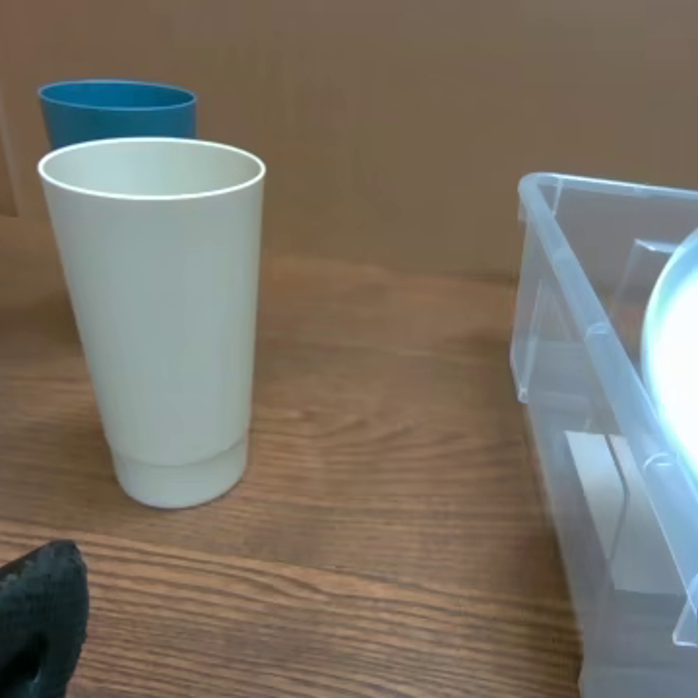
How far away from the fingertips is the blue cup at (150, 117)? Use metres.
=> About 0.336 metres.
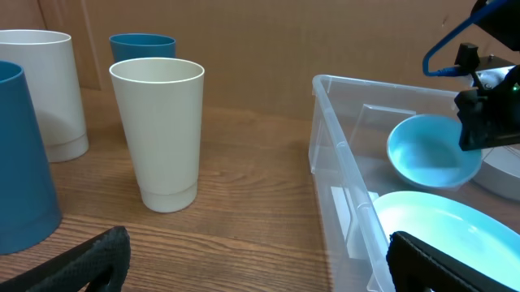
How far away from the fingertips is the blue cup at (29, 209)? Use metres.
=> About 0.270 metres.
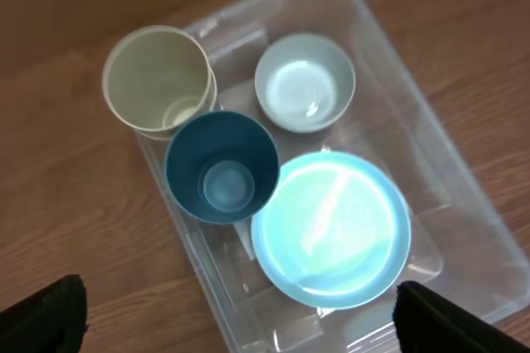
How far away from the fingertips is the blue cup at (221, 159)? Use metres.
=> About 0.333 metres.
